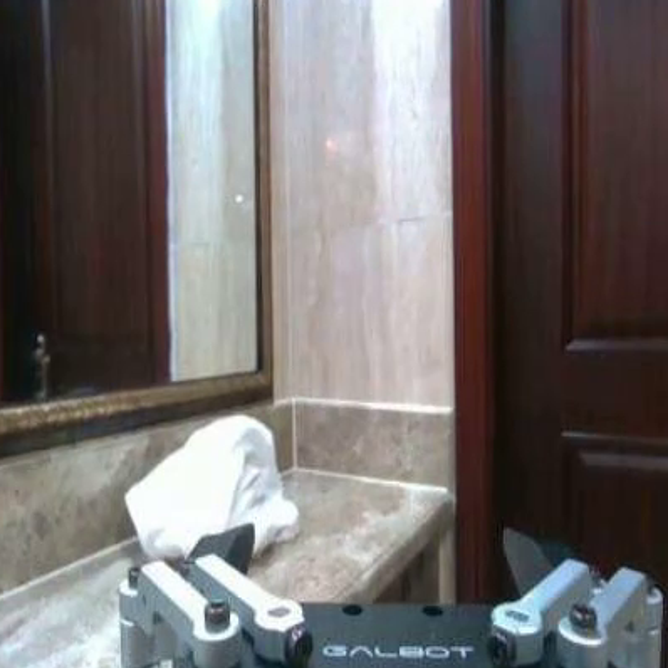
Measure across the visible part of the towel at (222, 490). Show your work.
Actual size ≈ 22.5 cm
Edge pixels: (133, 521), (279, 472)
Size in pixels = √((279 − 133)² + (521 − 472)²) = 154 px
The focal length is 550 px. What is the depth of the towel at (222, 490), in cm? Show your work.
Depth = focal length × actual size ÷ size in pixels = 550 × 22.5 ÷ 154 = 80.4 cm
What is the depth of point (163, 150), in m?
1.401
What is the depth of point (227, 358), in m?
1.327
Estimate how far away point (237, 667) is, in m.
0.122
